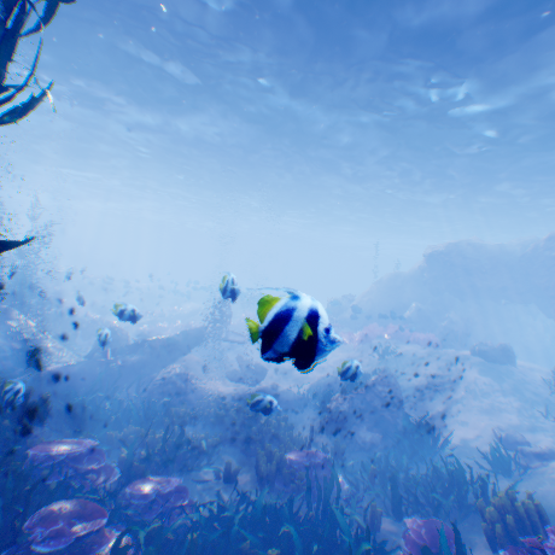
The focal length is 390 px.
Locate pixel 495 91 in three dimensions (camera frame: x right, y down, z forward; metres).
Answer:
(8.17, -6.99, 13.28)

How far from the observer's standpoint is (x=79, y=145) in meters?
28.2

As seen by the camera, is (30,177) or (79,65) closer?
(79,65)

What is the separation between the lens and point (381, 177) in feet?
86.3

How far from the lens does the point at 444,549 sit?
5.69 metres

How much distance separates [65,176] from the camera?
1591 inches

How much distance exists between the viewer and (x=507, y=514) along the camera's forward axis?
6.67m

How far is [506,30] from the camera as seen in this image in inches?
398

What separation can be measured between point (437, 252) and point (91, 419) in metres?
21.5

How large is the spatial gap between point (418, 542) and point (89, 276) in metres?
44.2

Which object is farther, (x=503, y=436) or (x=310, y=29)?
(x=503, y=436)

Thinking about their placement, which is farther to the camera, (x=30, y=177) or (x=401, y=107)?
(x=30, y=177)

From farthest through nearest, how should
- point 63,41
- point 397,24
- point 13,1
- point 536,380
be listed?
point 536,380 → point 63,41 → point 397,24 → point 13,1

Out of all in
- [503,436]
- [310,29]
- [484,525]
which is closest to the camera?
[484,525]

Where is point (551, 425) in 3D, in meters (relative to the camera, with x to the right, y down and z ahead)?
(10.19, 5.44, 13.95)

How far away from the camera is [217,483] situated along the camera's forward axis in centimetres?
957

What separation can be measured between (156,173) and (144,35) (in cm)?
2129

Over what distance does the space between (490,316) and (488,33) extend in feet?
71.2

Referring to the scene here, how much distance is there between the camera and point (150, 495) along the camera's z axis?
7.73 metres

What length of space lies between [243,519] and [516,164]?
2179 cm

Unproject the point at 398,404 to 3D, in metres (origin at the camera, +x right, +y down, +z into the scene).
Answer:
(4.06, 4.16, 12.85)

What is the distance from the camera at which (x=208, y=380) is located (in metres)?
15.5

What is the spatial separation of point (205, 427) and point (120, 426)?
2512 millimetres
